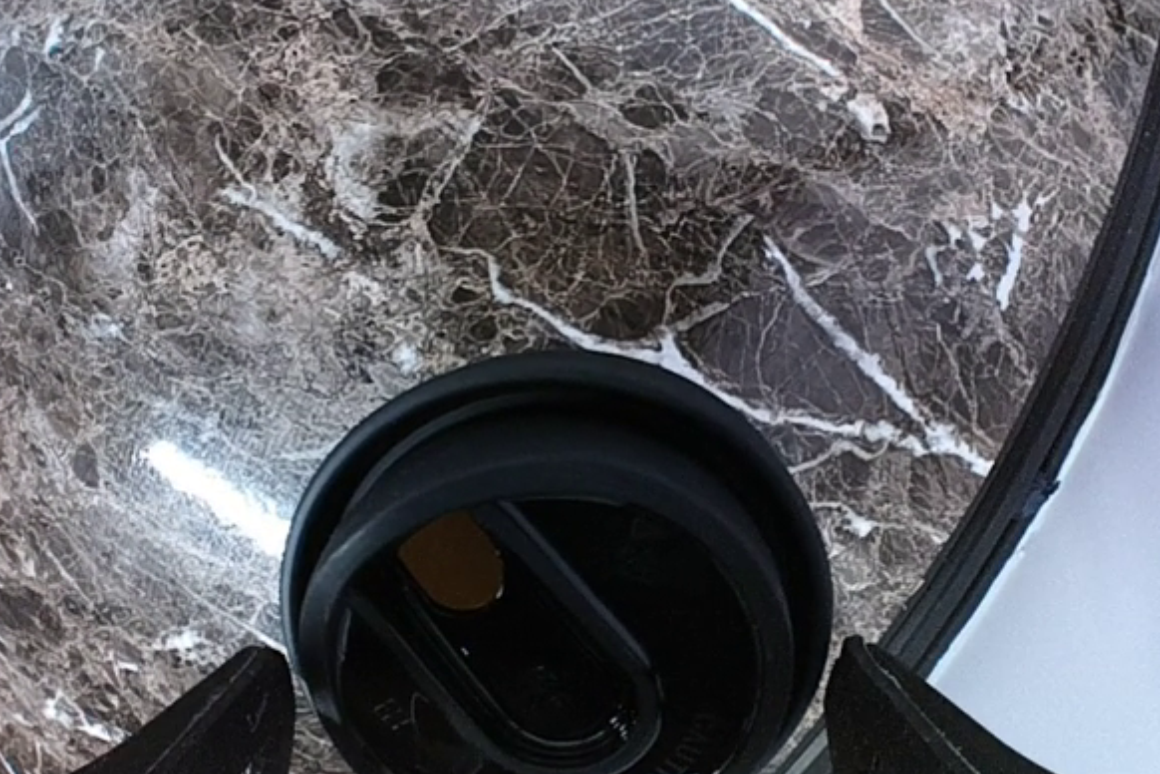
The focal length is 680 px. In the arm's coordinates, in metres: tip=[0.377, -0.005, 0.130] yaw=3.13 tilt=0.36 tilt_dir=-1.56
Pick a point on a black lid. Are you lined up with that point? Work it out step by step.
Black lid: at (622, 659)
Going straight down, the gripper lands at: (559, 692)
Error right in the image ≈ 0.008 m
Error up in the image ≈ 0.010 m
Image right, in the arm's axes = (cos(yaw), sin(yaw)) = (cos(3.13), sin(3.13)) = (-1.000, 0.012)
Image up, in the arm's axes = (-sin(yaw), cos(yaw)) = (-0.012, -1.000)
Move = error right * image right + error up * image up = 0.008 * (-1.000, 0.012) + 0.010 * (-0.012, -1.000) = (-0.008, -0.010) m
Goal = tip + move = (0.377, -0.005) + (-0.008, -0.010) = (0.369, -0.015) m
Distance to move = sqrt((-0.008)^2 + (-0.010)^2) = 0.013 m
Lined up (within 0.02 m)? 0.013 < 0.02, so yes
